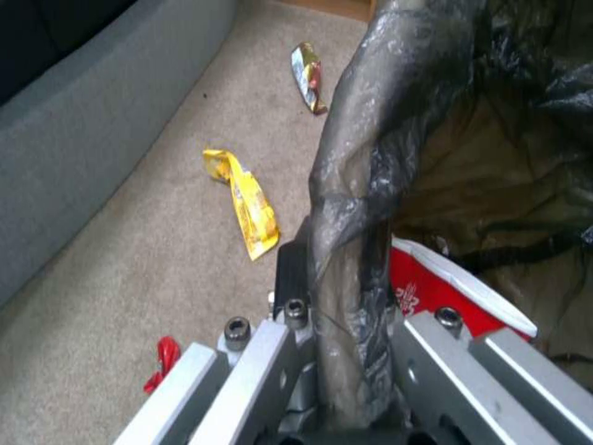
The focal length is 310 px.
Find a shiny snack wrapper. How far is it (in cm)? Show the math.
Position in the image: (306, 62)
Endpoints: (296, 80), (320, 77)
Apparent span = sqrt((320 - 296)^2 + (80 - 77)^2) = 24 px
Real span ≈ 5.7 cm
Depth = focal length * real span / apparent span = 310 * 5.7 / 24 = 73.6 cm
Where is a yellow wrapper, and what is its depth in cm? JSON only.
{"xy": [254, 211], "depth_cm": 51.0}
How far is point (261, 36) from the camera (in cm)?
87.6
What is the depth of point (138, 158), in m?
0.590
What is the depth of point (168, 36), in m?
0.589
